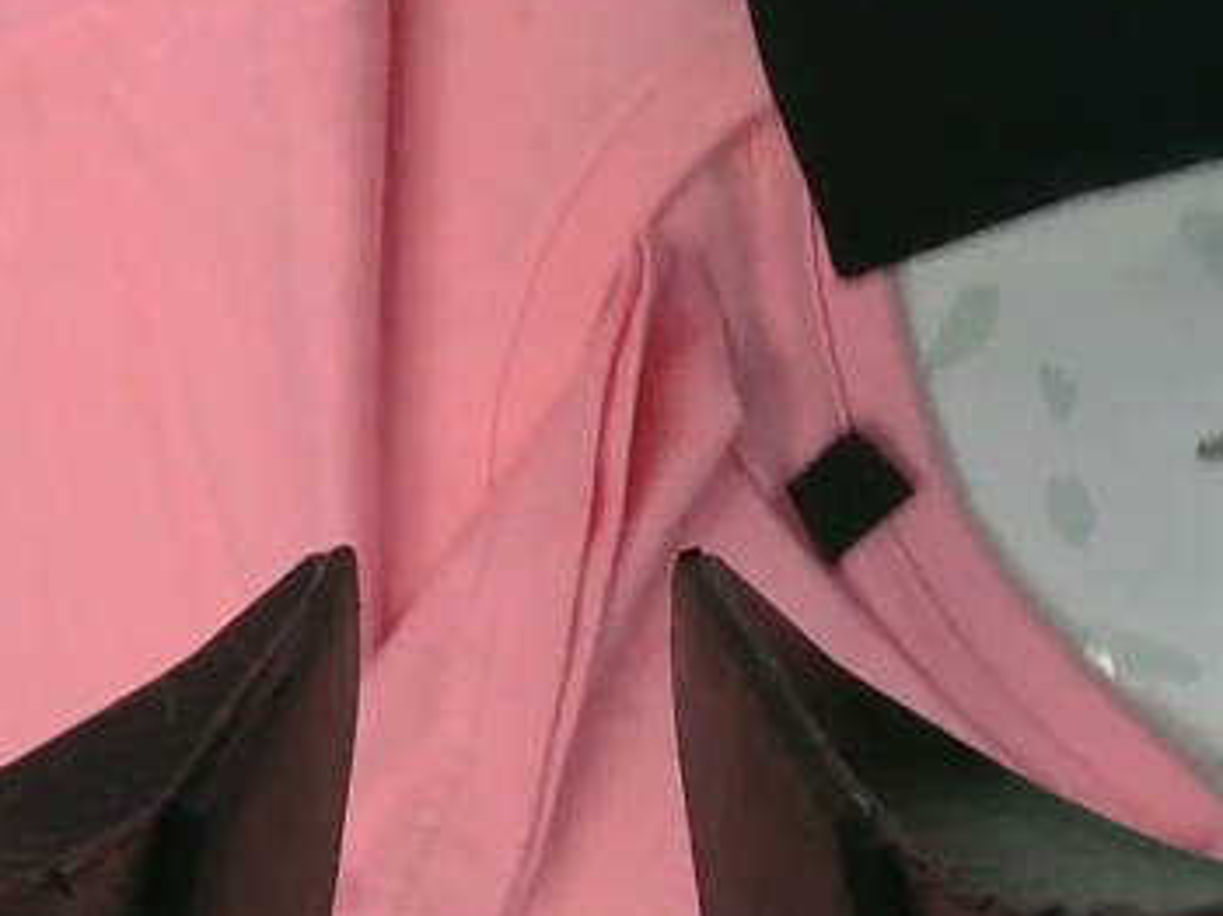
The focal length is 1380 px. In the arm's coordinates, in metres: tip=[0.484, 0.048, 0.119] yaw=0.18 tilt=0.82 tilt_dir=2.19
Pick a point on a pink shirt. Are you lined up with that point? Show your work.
Pink shirt: at (242, 159)
Going straight down, the gripper lands at: (763, 442)
Error right in the picture: about -0.107 m
Error up in the picture: about 0.051 m
Picture right, in the arm's axes = (cos(yaw), sin(yaw)) = (cos(0.18), sin(0.18)) = (0.984, 0.179)
Picture up, in the arm's axes = (-sin(yaw), cos(yaw)) = (-0.179, 0.984)
Move = error right * picture right + error up * picture up = -0.107 * (0.984, 0.179) + 0.051 * (-0.179, 0.984) = (-0.114, 0.031) m
New position = tip + move = (0.484, 0.048) + (-0.114, 0.031) = (0.370, 0.079) m
Length of the move = sqrt((-0.114)^2 + 0.031^2) = 0.118 m
Lined up (within 0.02 m)? 0.118 >= 0.02, so no
